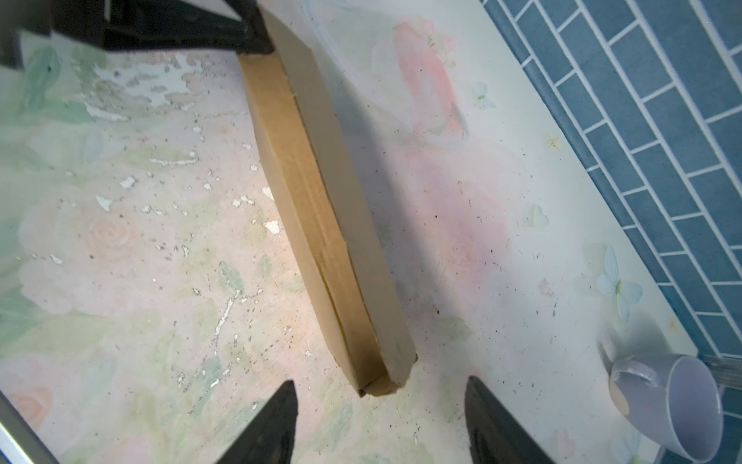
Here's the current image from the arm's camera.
Prompt: Suppose you stand behind the camera facing the same way. Which shoulder, left or right, is the mug farther from?
Response: Left.

Prompt: Looking at a transparency of this image from its reverse side, is the mug to the right or left?
Response: Left.

